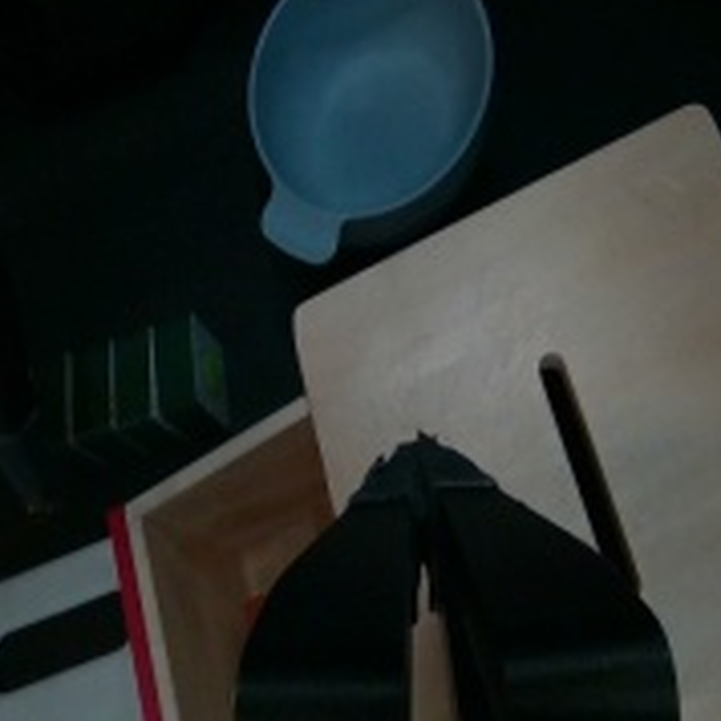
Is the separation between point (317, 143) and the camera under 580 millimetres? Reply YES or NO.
YES
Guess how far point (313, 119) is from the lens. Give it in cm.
34.6 centimetres
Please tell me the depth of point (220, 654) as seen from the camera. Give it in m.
0.246 metres
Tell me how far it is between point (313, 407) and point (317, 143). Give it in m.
0.171 metres
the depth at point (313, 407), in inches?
8.0 inches
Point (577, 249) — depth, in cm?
19.7 centimetres
